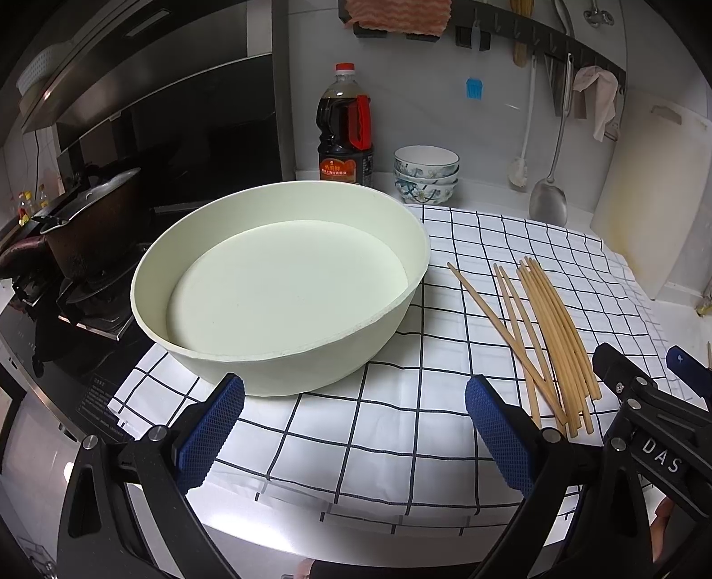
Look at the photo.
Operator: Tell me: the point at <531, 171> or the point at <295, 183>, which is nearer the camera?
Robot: The point at <295, 183>.
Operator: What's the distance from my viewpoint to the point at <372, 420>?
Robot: Close to 188 mm.
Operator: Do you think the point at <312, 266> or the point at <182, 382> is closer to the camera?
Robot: The point at <182, 382> is nearer.
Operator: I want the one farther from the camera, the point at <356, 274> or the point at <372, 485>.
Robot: That would be the point at <356, 274>.
